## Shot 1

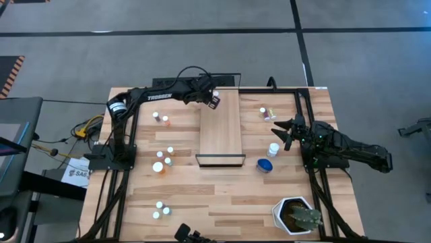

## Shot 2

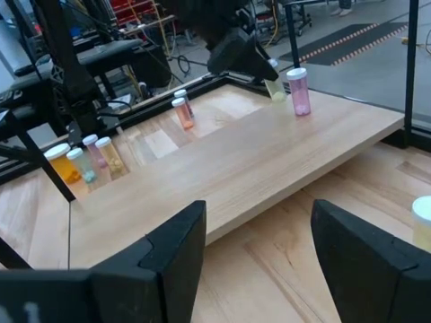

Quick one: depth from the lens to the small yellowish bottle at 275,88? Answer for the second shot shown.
43.6 cm
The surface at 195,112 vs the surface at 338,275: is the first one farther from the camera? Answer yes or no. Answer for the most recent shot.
Yes
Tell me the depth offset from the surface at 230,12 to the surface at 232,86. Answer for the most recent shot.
38.9 cm
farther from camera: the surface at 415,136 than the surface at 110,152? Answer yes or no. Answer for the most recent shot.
No
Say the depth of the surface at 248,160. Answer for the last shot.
35.7 cm
